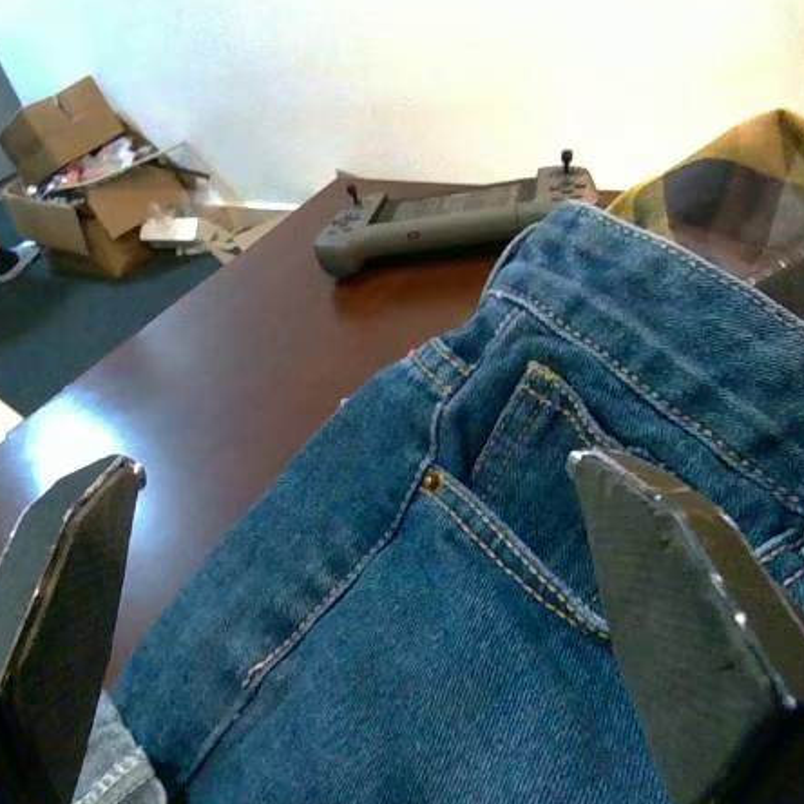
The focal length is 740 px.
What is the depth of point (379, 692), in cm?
20.3
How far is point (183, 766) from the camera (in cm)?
22.8
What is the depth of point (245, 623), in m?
0.245
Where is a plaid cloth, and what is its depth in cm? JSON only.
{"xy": [770, 187], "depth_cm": 36.7}
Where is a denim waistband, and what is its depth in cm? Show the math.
Position in the image: (714, 354)
Opposite edges: (677, 424), (776, 304)
Size in pixels = sqrt((776 - 677)**2 + (424 - 304)**2) = 156 px
True size ~ 4.4 cm
Depth = focal length * true size / size in pixels = 740 * 4.4 / 156 = 20.9 cm
